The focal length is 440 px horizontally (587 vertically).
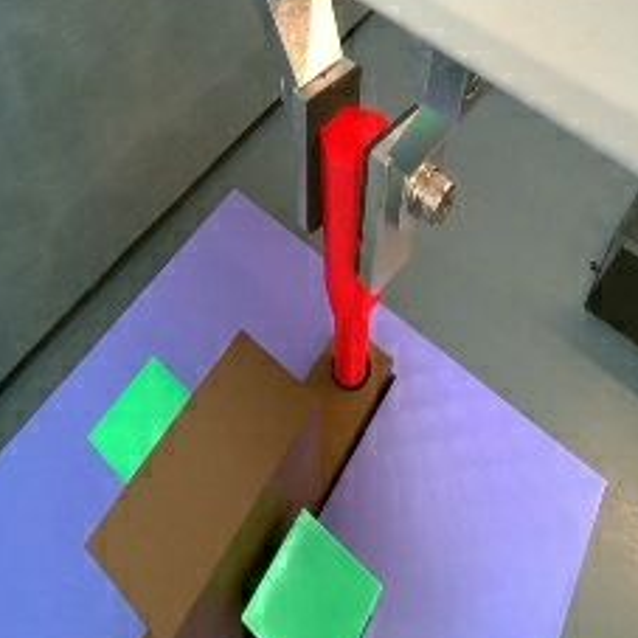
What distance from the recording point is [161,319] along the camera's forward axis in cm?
23.4

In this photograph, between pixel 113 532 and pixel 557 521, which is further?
pixel 557 521

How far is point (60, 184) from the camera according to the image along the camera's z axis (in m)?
0.288

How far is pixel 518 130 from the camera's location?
376mm

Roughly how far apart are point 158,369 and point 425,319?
18.9 cm

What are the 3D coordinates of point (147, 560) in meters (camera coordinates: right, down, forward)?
(-0.043, 0.045, 0.109)

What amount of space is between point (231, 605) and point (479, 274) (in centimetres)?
24.4

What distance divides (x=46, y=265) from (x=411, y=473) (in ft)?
0.813

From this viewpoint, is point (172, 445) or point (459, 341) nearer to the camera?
point (172, 445)

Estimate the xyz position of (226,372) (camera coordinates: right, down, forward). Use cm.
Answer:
(-2.7, 1.2, 13.0)

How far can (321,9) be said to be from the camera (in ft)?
0.407

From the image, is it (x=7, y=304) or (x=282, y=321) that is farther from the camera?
(x=7, y=304)

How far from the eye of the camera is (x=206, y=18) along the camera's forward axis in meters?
0.343

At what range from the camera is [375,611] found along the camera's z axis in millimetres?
175

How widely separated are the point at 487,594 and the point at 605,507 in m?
0.113

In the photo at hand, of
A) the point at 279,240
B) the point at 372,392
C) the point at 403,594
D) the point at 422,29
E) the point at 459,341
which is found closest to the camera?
the point at 422,29

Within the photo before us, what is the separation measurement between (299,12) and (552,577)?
18.5 centimetres

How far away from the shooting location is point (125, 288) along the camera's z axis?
1.017 ft

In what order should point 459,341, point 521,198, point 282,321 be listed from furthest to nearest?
point 521,198 > point 459,341 > point 282,321

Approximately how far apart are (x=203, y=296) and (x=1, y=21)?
18.2cm

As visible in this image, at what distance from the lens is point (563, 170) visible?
13.99 inches

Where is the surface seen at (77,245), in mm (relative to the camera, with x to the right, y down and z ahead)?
(-162, -37, 295)

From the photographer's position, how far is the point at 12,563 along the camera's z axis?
0.184 metres
